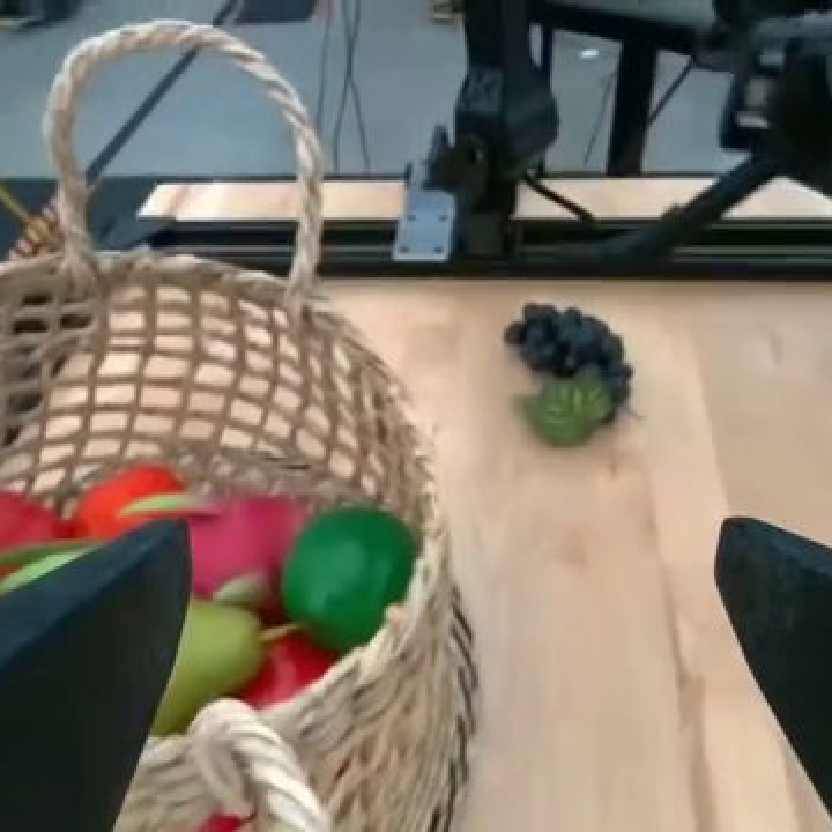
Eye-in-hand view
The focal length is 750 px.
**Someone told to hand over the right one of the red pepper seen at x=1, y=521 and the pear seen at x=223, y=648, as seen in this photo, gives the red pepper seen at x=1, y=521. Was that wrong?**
yes

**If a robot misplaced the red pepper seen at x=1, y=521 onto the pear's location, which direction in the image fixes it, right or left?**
left

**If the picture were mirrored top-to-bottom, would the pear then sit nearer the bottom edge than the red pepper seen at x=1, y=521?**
no

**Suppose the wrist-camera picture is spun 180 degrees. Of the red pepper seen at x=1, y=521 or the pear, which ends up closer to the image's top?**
the pear

